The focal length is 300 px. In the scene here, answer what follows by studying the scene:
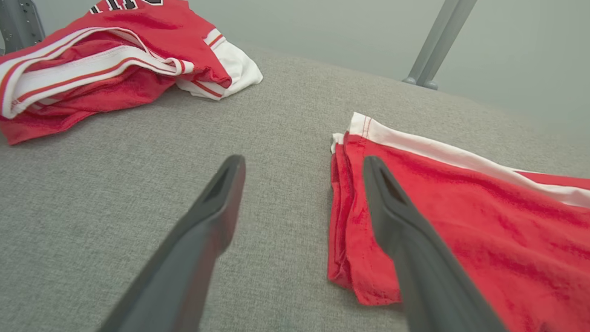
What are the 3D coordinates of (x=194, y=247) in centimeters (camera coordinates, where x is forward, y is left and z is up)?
(7.4, 2.5, -2.0)

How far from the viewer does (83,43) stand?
0.226 m

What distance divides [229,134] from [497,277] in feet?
0.715

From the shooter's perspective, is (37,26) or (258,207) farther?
(37,26)

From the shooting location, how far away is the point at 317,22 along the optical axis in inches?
25.42

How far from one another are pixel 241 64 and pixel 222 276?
22.1 centimetres

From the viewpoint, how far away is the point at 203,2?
24.68 inches

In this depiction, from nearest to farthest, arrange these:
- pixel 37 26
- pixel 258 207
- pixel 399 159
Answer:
pixel 258 207, pixel 399 159, pixel 37 26

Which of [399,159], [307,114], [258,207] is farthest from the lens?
[307,114]

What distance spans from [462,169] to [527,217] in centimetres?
5.8

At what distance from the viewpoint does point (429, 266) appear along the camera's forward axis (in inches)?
2.76

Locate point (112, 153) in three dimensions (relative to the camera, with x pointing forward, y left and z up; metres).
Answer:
(0.215, 0.134, 0.009)

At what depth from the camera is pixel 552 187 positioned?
239mm

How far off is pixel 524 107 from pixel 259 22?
720 millimetres

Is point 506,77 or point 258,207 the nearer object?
point 258,207

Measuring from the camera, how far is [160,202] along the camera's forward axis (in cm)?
19.5

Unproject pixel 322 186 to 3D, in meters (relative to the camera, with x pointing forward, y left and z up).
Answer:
(0.229, -0.021, -0.016)

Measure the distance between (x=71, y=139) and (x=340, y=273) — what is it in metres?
0.216

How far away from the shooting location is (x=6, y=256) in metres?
0.158

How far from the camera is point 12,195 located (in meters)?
0.180

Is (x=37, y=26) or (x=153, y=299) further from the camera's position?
(x=37, y=26)

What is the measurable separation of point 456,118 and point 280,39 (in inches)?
18.22

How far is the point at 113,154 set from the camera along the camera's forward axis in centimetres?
21.5
